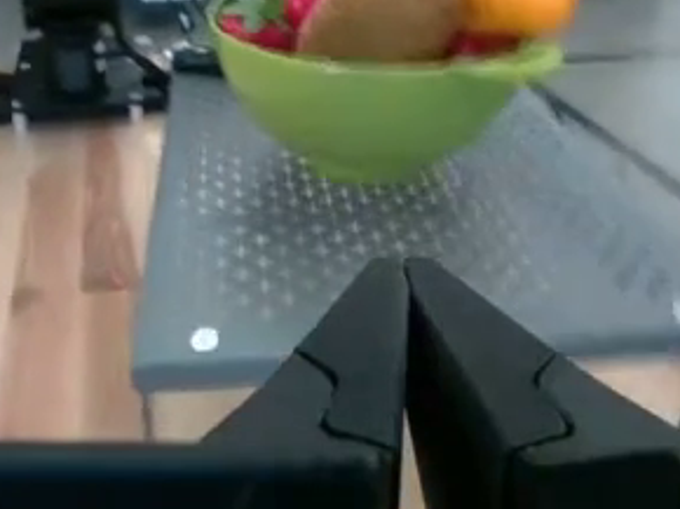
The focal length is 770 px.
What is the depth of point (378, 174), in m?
0.35
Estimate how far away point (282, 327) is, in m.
0.26
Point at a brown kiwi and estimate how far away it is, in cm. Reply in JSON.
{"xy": [385, 22], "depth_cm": 30.0}
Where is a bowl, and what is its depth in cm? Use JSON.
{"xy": [369, 118], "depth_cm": 30.8}
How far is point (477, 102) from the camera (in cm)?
30.3
